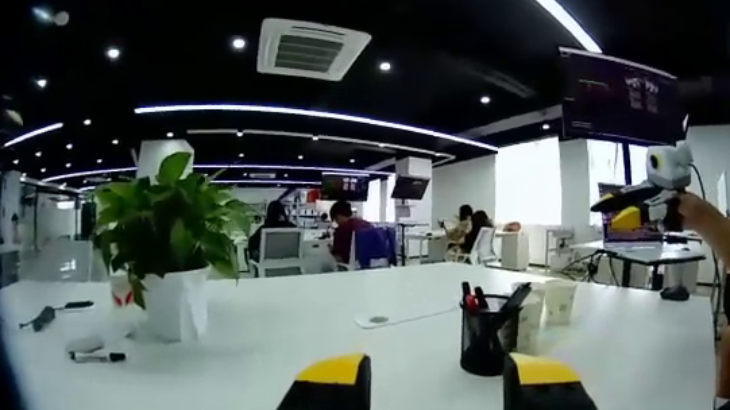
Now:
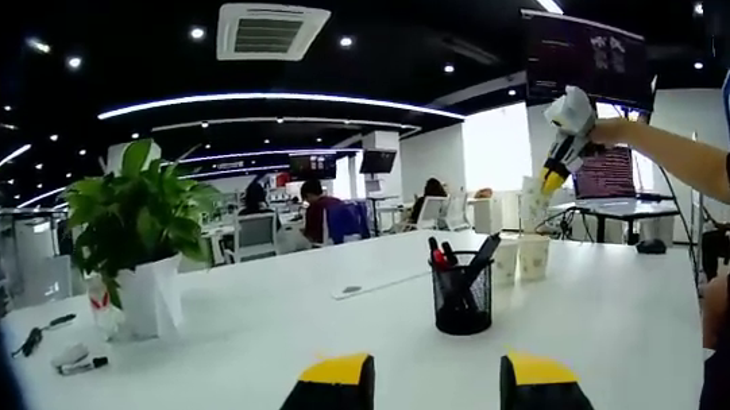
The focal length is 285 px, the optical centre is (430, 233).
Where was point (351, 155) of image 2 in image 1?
[383, 178]
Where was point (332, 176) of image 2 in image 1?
[363, 198]
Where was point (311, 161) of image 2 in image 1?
[343, 181]
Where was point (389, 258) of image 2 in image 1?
[416, 290]
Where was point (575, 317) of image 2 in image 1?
[594, 365]
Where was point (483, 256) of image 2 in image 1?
[513, 304]
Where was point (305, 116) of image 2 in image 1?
[340, 136]
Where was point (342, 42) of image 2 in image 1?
[381, 66]
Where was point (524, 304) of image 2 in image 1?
[547, 345]
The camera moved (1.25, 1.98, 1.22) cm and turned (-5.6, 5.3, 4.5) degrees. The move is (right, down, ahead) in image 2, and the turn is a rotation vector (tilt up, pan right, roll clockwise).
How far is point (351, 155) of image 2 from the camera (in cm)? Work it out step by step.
Same point in image 1: (383, 178)
Lens distortion: small
Without the rotation = (383, 178) rotated by (5.6, -5.3, -4.5) degrees = (348, 152)
Shift in x = 348 − 351 = -3 px, too small to triangulate
Depth ≈ 534.9 cm
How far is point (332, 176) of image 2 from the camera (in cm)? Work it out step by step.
Same point in image 1: (363, 198)
Lens distortion: small
Without the rotation = (363, 198) rotated by (5.6, -5.3, -4.5) degrees = (329, 175)
Shift in x = 329 − 332 = -3 px, too small to triangulate
Depth ≈ 342.8 cm
